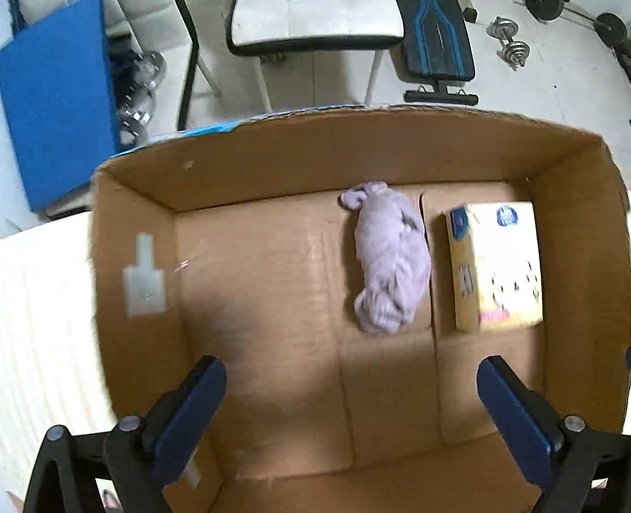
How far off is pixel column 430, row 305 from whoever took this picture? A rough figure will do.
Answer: Looks like 11 in.
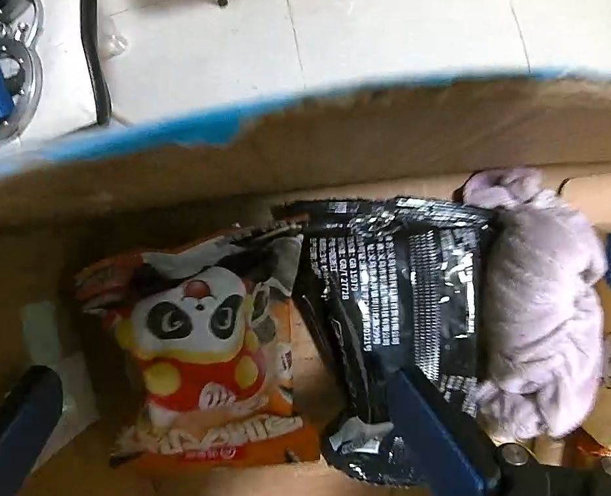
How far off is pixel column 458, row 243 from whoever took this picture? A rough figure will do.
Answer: Looks like 6 in.
